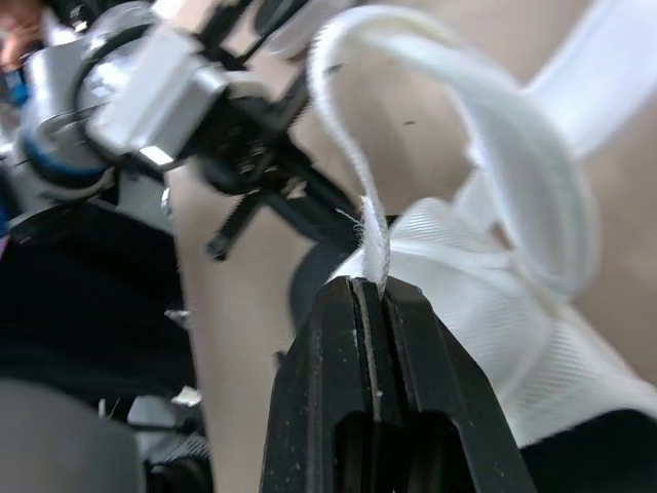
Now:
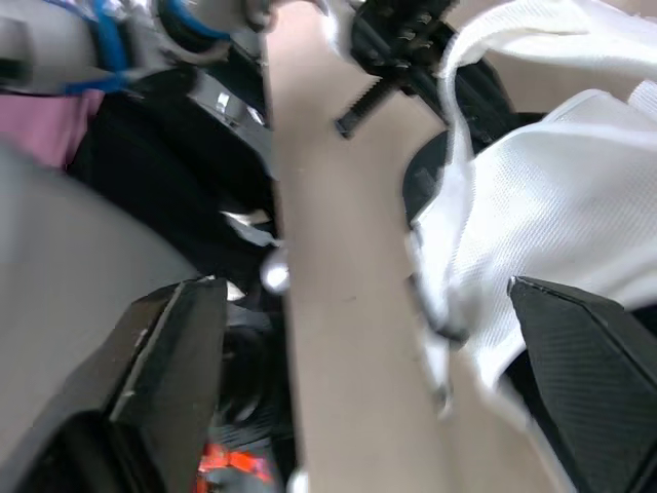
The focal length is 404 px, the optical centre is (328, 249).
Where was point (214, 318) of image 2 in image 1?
on the gripper
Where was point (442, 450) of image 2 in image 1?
out of view
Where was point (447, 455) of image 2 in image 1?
out of view
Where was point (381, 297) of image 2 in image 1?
hidden
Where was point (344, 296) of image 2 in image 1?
[255, 427]
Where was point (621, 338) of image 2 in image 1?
on the gripper
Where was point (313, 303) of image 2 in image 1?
[228, 439]
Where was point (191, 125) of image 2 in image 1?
[125, 237]
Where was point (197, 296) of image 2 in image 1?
on the gripper
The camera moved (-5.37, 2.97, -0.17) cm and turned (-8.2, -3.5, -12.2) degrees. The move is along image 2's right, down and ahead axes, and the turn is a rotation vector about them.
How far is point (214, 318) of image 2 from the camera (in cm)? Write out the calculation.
Same point in image 1: it moves with the camera, so can't triangulate
Estimated depth ≈ 8.9 cm
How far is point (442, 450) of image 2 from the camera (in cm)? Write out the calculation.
Same point in image 1: out of view, so can't triangulate
Estimated depth ≈ 17.7 cm
